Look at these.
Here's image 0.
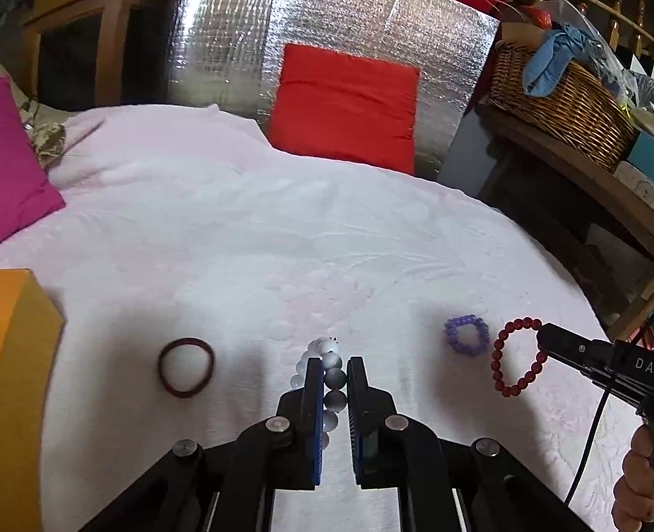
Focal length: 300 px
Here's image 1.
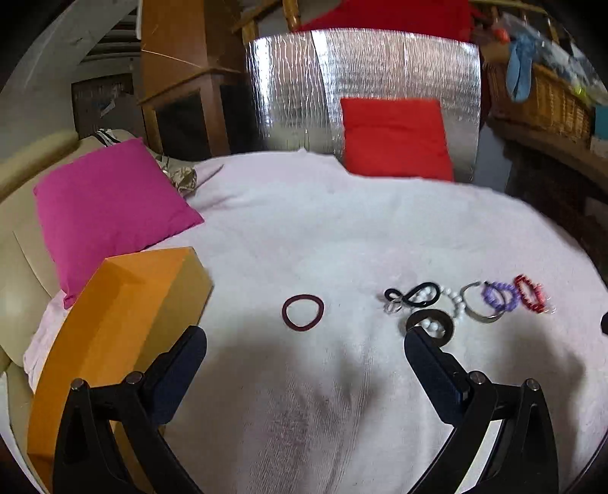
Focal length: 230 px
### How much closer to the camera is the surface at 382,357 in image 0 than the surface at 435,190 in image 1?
26.9 centimeters

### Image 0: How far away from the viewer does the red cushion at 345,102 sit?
70.0 centimeters

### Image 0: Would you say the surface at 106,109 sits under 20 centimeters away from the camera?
Nope

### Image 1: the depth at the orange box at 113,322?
24.5 centimeters

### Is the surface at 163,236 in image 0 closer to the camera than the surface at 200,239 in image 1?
Yep

